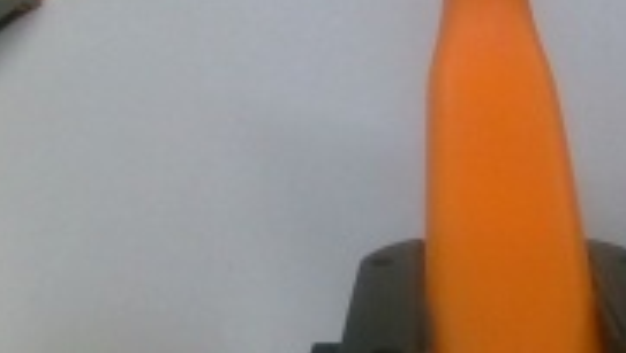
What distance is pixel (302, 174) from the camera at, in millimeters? 221 mm
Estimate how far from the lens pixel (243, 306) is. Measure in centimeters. 19.2 cm
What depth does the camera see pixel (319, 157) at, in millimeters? 226 mm
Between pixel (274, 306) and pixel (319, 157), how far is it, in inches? 2.1 in
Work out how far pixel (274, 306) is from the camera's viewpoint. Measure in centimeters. 19.1 cm
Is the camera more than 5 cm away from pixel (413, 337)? Yes
